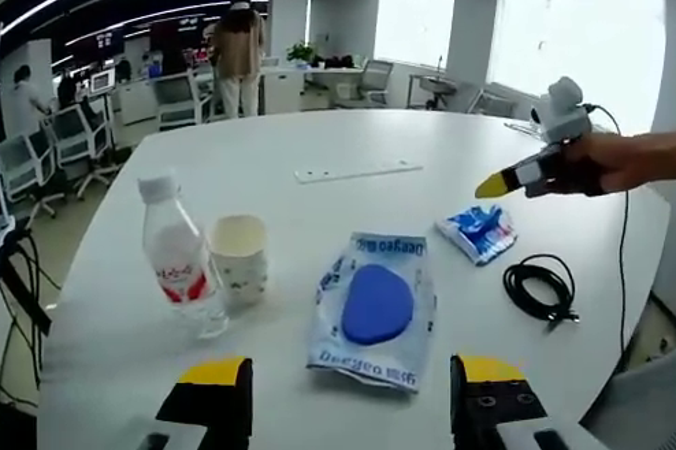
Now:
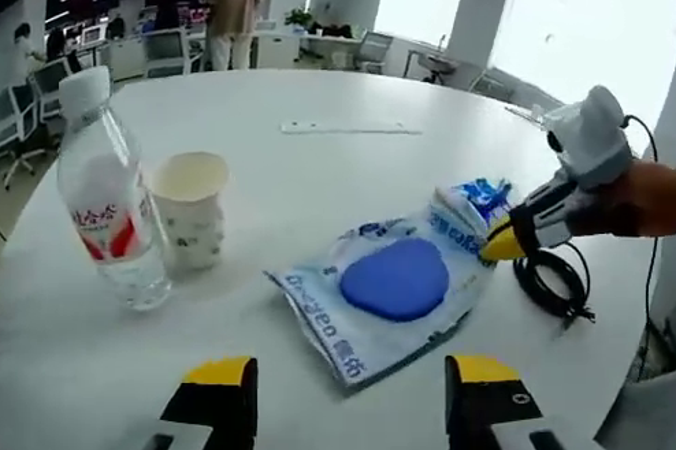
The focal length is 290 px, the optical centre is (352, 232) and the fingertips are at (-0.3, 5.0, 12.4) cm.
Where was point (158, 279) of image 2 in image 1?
[219, 314]
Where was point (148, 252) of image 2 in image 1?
[214, 295]
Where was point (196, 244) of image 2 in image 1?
[246, 285]
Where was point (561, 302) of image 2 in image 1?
[546, 308]
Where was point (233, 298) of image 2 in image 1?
[277, 325]
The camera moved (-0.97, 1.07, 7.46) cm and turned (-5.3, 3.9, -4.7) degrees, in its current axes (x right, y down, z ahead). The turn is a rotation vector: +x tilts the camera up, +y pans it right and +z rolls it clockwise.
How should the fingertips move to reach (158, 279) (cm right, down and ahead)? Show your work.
In image 1: (219, 314)
Lens distortion: too large to triangulate
Estimated depth ≈ 17.3 cm
Right of the camera ≈ -14.1 cm
Down from the camera ≈ 3.4 cm
From the fingertips = (right, down, depth) - fingertips = (-14.1, 3.4, 17.3) - (-0.3, 5.0, 12.4) = (-13.8, -1.6, 4.9) cm
Would closing now pinch that exact spot? no
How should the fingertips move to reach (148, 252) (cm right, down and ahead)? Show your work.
In image 1: (214, 295)
Lens distortion: too large to triangulate
Estimated depth ≈ 15.5 cm
Right of the camera ≈ -13.4 cm
Down from the camera ≈ 1.3 cm
From the fingertips = (right, down, depth) - fingertips = (-13.4, 1.3, 15.5) - (-0.3, 5.0, 12.4) = (-13.1, -3.7, 3.1) cm
Would closing now pinch that exact spot? no
